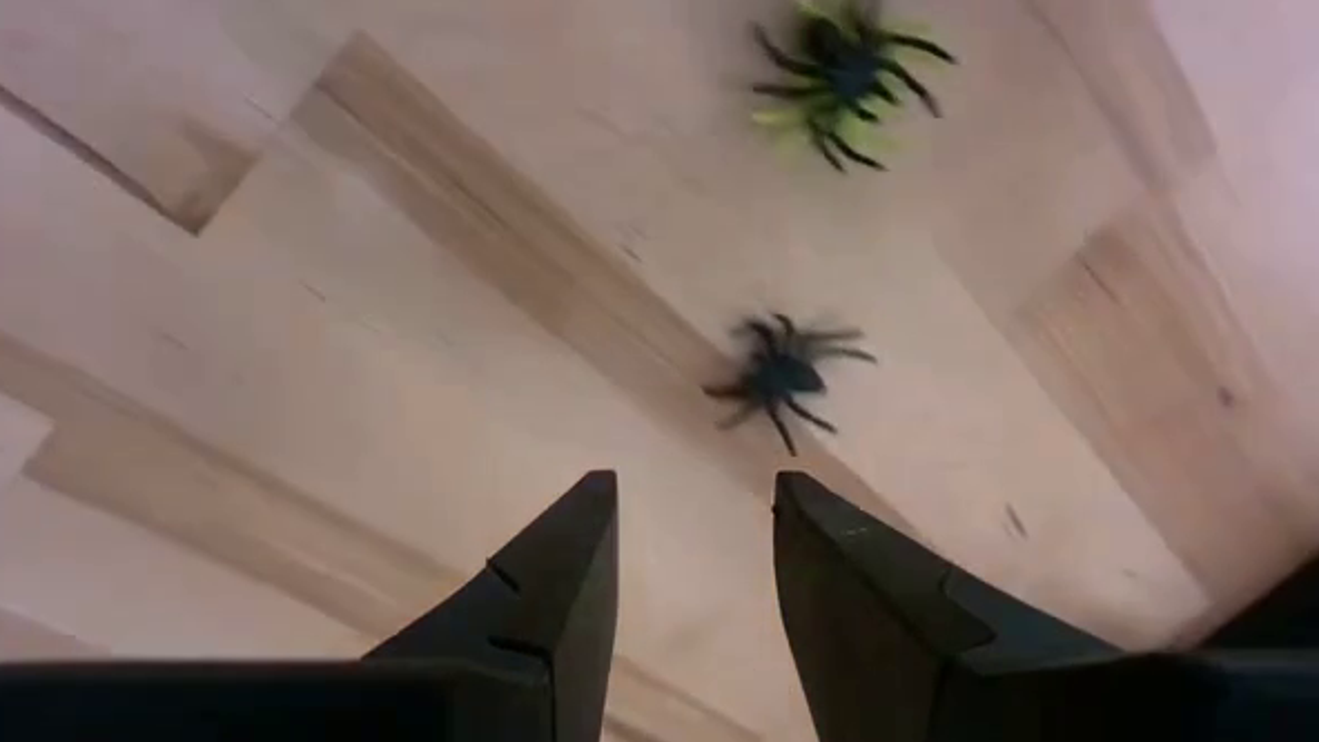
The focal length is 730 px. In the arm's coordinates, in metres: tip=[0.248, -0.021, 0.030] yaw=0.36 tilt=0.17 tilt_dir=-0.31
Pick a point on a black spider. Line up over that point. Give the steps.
Black spider: pixel (787, 375)
Where the gripper would land: (667, 386)
Offset right in the image ~ 0.026 m
Offset up in the image ~ 0.000 m
Image right, in the arm's axes = (cos(yaw), sin(yaw)) = (cos(0.36), sin(0.36)) = (0.936, 0.352)
Image up, in the arm's axes = (-sin(yaw), cos(yaw)) = (-0.352, 0.936)
Move = offset right * image right + offset up * image up = 0.026 * (0.936, 0.352) + 0.000 * (-0.352, 0.936) = (0.024, 0.009) m
Target = tip + move = (0.248, -0.021) + (0.024, 0.009) = (0.272, -0.012) m
Length of the move = sqrt(0.024**2 + 0.009**2) = 0.026 m
Lined up before moving (within 0.02 m)? 0.026 >= 0.02, so no
